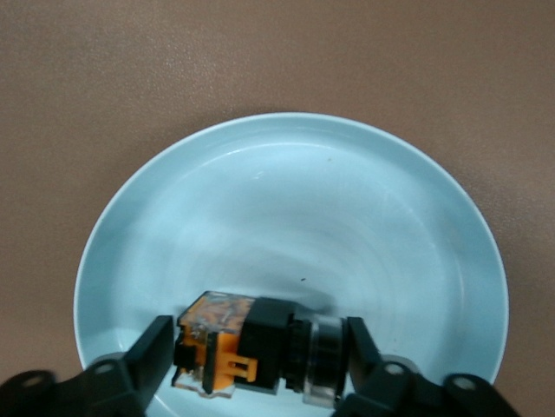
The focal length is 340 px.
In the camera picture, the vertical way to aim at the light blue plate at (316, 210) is up.
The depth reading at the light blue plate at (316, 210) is 6 inches.
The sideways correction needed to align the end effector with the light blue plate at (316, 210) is 1 inch to the right.
